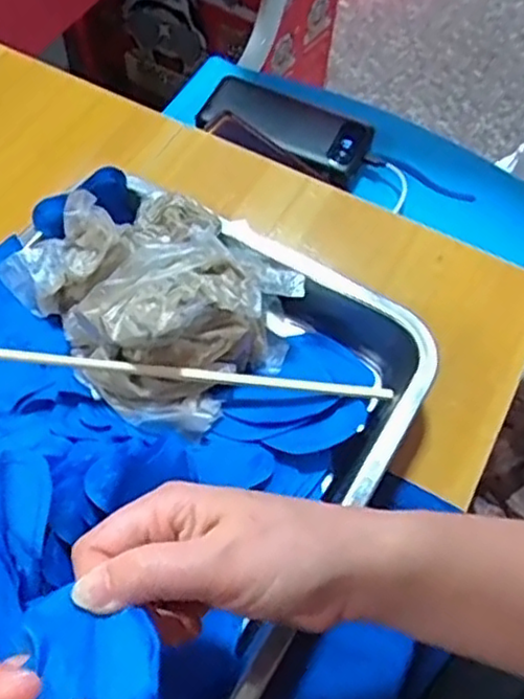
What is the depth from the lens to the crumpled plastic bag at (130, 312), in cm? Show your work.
Edge pixels: (78, 189), (267, 365)
Actual span across the line of sight ≈ 15.3 cm
Apparent span = √((267 − 78)² + (365 − 189)²) = 258 px
Focal length ≈ 720 px
Distance = focal length × actual span / apparent span = 720 × 15.3 / 258 = 42.7 cm
